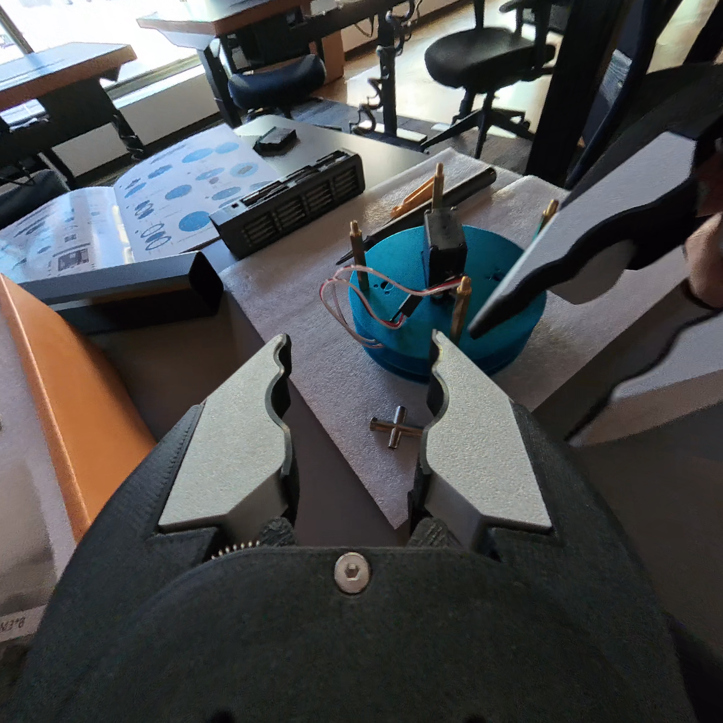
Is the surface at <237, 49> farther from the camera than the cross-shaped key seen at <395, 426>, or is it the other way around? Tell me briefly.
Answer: I think the surface at <237, 49>.
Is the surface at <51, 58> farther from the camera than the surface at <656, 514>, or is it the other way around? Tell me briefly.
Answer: I think the surface at <51, 58>.
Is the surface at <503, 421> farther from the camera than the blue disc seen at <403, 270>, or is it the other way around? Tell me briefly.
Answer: I think the blue disc seen at <403, 270>.
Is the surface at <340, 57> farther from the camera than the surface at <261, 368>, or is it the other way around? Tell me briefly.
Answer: I think the surface at <340, 57>.
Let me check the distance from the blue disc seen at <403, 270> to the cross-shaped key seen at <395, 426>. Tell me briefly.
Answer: Estimated: 103 millimetres.
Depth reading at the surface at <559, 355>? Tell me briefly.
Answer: 198 millimetres from the camera.
